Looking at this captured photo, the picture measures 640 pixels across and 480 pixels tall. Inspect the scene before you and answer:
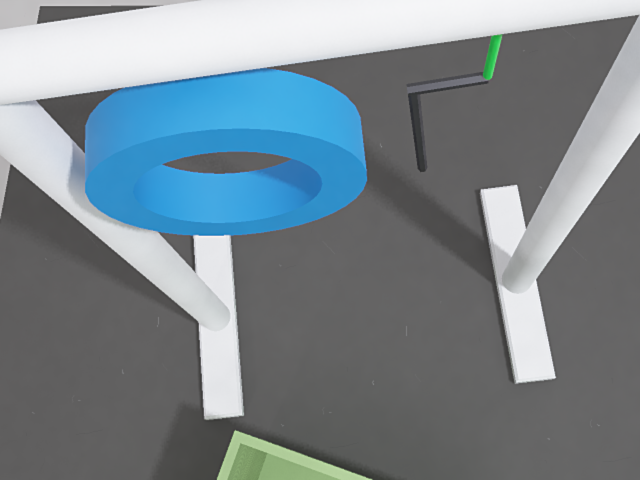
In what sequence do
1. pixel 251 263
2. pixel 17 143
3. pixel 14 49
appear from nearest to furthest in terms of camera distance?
pixel 14 49 < pixel 17 143 < pixel 251 263

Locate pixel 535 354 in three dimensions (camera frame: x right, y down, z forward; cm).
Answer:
(16.6, 8.8, 59.6)

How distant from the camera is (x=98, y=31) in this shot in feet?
0.79

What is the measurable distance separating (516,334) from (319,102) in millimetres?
377

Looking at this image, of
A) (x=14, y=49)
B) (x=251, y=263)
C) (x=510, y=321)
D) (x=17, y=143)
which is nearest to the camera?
(x=14, y=49)

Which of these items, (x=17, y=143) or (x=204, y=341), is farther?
(x=204, y=341)

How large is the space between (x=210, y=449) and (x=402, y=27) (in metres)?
0.45

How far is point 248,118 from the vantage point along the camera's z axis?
0.864ft

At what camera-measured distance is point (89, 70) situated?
0.800ft

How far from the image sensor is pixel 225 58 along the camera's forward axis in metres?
0.24

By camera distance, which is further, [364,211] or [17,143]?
[364,211]

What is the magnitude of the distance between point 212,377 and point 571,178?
33.8 centimetres

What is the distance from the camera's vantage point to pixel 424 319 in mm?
624

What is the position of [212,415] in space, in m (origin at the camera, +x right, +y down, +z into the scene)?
(-0.084, 0.137, 0.604)

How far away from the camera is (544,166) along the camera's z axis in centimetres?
65.4

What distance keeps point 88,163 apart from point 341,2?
0.378 feet

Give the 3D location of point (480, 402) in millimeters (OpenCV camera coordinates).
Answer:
(125, 126, 601)

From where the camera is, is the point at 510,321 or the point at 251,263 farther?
the point at 251,263

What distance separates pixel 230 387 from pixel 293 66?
0.966 ft

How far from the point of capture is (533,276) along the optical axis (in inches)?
22.13

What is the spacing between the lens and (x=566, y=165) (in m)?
0.39

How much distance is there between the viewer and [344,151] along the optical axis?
28.7 cm

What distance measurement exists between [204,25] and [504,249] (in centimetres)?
43.3
